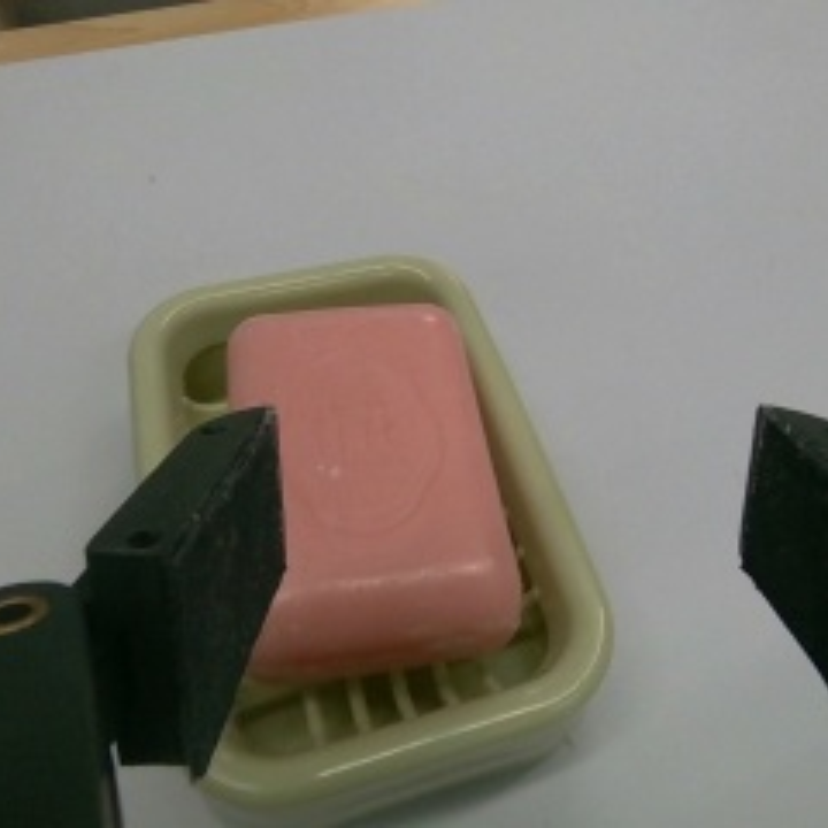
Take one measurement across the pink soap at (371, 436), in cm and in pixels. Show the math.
Physical size ≈ 7.7 cm
Edges: (361, 308), (389, 666)
Size in pixels = √((389 − 361)² + (666 − 308)²) = 359 px
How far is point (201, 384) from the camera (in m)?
0.19
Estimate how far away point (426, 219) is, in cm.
25.5
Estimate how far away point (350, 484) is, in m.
0.14
